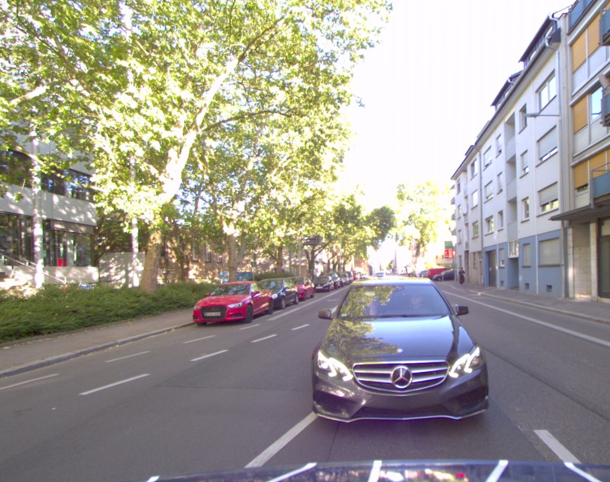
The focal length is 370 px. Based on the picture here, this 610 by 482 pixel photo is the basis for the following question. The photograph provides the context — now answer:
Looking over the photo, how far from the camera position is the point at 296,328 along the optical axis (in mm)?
11753

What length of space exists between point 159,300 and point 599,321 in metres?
15.7

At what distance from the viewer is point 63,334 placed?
1142 centimetres

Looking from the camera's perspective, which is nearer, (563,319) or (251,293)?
(563,319)

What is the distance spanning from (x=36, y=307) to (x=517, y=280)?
24.9 meters

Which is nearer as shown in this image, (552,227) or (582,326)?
(582,326)

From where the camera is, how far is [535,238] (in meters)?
19.0

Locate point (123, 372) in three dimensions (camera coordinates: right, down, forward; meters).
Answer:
(-3.27, 2.51, 7.62)

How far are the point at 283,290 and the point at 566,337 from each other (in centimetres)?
1246

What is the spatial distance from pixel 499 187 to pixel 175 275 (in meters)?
36.5

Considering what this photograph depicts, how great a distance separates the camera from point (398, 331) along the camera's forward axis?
430 cm

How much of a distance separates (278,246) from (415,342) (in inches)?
1233

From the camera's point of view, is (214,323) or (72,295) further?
(72,295)

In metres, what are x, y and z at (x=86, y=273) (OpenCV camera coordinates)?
(-15.14, 2.62, 30.56)

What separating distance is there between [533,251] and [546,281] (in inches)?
93.7

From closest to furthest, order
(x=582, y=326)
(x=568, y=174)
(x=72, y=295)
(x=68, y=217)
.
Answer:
(x=582, y=326) → (x=72, y=295) → (x=568, y=174) → (x=68, y=217)

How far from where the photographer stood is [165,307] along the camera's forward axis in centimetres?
1586

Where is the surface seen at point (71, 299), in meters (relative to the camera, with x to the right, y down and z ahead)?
(-7.08, 1.95, 13.34)

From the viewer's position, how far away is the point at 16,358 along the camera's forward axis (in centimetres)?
924

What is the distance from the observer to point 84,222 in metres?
30.8

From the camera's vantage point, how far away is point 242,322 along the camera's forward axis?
12614 mm

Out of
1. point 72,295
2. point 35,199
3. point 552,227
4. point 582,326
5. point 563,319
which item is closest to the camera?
point 582,326

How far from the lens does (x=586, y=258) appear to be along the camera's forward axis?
47.8ft
